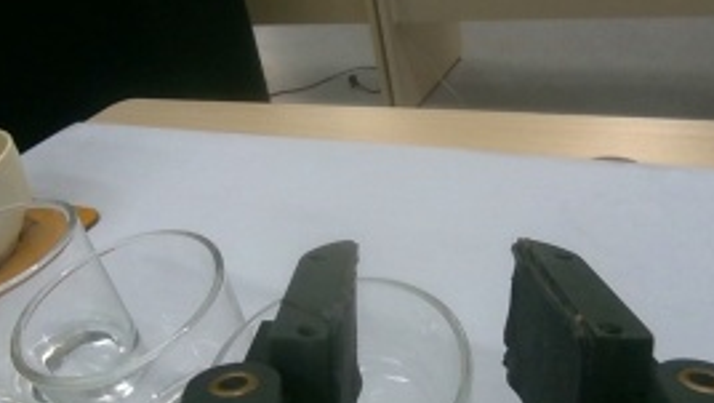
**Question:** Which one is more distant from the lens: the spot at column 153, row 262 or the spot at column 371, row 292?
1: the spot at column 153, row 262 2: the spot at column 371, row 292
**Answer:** 1

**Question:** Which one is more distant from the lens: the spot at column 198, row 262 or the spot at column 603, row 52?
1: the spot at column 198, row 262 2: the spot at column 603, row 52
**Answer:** 2

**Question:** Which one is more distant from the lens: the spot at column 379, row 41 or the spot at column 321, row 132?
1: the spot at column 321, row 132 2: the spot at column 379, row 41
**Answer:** 2

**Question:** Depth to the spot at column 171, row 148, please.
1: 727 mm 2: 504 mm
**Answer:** 2

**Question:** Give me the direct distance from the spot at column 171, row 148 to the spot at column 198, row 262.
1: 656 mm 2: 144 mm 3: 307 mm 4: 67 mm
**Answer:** 3

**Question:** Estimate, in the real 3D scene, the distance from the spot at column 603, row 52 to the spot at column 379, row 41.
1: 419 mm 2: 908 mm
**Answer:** 2

